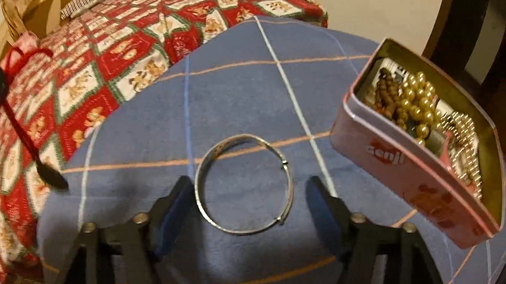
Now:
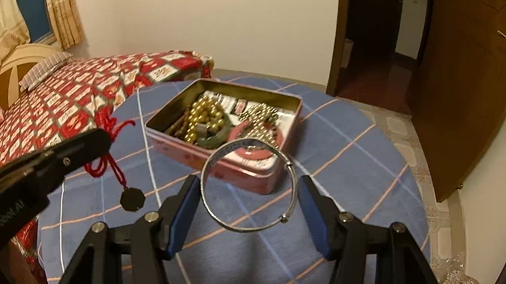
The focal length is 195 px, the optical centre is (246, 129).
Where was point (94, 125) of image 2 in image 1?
[163, 57]
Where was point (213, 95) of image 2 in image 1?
[396, 68]
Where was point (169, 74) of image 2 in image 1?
[291, 11]
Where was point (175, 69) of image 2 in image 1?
[297, 8]
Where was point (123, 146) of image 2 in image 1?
[248, 118]
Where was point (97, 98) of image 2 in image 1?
[170, 18]
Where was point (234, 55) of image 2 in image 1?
hidden
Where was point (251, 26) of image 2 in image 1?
out of view
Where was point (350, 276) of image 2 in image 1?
on the gripper
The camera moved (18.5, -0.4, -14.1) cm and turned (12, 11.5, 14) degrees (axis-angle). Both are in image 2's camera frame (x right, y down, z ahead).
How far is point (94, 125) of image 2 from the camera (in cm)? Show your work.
In image 1: (163, 57)
Lens distortion: too large to triangulate
Depth ≈ 33.7 cm
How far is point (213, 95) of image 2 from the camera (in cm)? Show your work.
In image 1: (396, 68)
Lens distortion: too large to triangulate
Depth ≈ 36.1 cm
